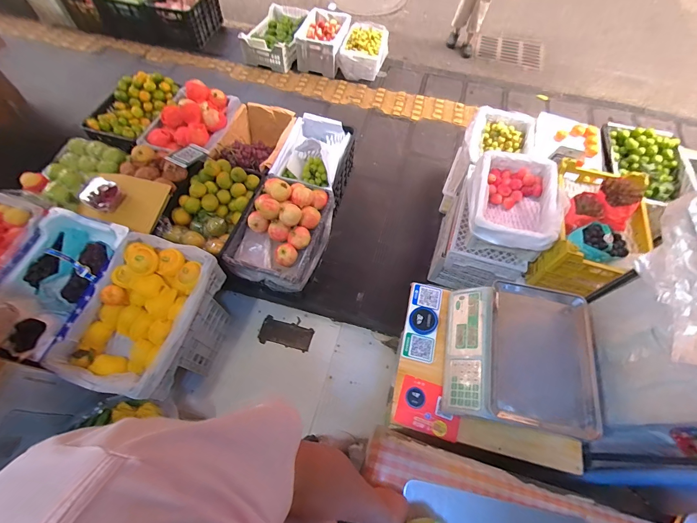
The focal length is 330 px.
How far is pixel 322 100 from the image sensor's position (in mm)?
2375

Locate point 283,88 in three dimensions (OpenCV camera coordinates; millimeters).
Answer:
(-486, -1290, 2467)

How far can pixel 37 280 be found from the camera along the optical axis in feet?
3.968

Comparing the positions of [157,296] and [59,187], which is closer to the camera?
[157,296]

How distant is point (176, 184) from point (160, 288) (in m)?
0.519

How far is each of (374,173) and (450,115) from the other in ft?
2.791

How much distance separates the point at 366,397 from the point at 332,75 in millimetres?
2256

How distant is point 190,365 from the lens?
1.327 m

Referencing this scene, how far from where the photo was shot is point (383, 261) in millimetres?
1721

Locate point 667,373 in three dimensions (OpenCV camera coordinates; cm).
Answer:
(64.8, 22.7, 67.1)

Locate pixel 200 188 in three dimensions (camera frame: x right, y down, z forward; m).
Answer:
(-0.668, -0.330, 1.491)

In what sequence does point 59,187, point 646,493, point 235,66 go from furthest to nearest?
point 235,66
point 59,187
point 646,493

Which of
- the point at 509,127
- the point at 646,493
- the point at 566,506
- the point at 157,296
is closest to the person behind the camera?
the point at 566,506

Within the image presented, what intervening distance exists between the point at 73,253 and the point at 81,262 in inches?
6.08

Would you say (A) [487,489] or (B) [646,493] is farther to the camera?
(B) [646,493]

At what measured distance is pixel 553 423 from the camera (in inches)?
28.77

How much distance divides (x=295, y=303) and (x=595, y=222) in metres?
1.278

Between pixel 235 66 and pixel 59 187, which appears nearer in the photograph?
pixel 59 187

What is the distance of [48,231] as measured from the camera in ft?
4.322

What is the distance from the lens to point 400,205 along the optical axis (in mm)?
1906

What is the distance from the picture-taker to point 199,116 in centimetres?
167.4

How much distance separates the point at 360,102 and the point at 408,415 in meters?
2.175

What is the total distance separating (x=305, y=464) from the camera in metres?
0.358
